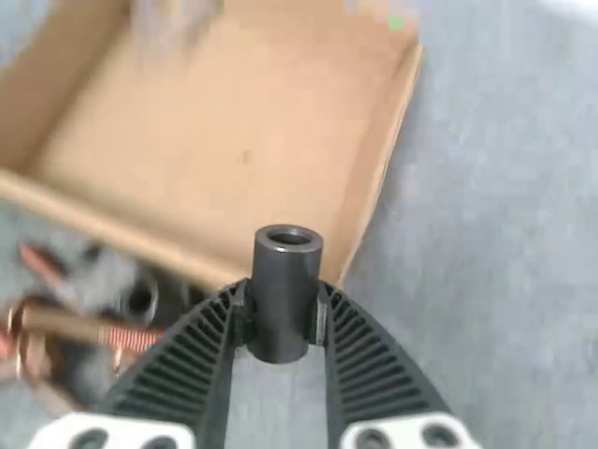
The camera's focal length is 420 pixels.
- Could a parallel gripper set to 40 millimeters close around the dark cylindrical metal sleeve located at <287, 252>? True or false?
- True.
- Whats the length of the dark cylindrical metal sleeve located at <287, 252>
Measure in mm. A rough figure will do.
- ~39 millimeters.
- What depth would a depth sensor at the camera report for the cardboard box? Measure in mm. A rough figure will do.
- ~238 millimeters.
